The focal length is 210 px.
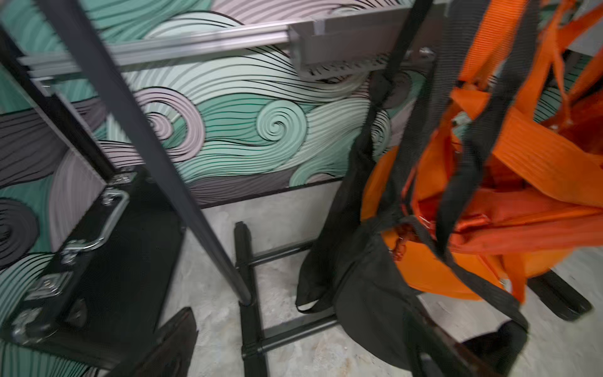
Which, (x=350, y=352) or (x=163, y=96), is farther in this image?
(x=163, y=96)

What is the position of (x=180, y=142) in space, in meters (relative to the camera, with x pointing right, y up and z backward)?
(-0.303, 0.120, -0.546)

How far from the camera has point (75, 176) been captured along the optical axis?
46.1cm

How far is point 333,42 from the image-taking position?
0.327 m

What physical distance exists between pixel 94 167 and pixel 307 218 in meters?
0.534

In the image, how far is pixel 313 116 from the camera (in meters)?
0.573

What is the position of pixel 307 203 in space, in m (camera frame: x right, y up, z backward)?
(0.029, -0.031, -0.619)

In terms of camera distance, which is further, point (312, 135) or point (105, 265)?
point (312, 135)

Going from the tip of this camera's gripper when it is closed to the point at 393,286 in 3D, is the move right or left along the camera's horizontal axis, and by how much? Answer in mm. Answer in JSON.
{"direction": "right", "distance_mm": 112}

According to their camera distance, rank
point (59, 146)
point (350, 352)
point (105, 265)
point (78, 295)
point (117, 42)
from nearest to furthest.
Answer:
point (78, 295), point (105, 265), point (350, 352), point (117, 42), point (59, 146)

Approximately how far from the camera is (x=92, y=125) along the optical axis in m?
0.476

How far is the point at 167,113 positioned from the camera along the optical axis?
495 millimetres

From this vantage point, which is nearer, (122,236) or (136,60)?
(122,236)

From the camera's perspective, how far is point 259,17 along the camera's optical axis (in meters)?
0.417

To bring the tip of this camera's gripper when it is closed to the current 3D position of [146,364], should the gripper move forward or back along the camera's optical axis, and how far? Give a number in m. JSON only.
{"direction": "back", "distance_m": 0.031}

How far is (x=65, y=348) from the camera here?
0.864 feet

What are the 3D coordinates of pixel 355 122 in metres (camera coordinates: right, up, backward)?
(0.167, 0.187, -0.609)

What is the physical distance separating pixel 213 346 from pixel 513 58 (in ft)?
1.768

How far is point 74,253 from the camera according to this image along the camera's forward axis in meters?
0.293

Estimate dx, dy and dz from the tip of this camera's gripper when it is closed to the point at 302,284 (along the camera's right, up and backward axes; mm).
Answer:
(9, -112, -302)

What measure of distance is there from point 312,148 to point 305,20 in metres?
0.292

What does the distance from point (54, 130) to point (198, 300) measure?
44.4 cm

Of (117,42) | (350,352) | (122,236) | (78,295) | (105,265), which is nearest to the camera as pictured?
(78,295)

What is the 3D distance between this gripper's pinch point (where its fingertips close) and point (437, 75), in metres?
0.190

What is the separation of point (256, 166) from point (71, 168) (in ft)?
1.336

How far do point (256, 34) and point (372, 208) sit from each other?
37.7 cm

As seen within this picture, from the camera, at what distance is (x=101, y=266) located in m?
0.305
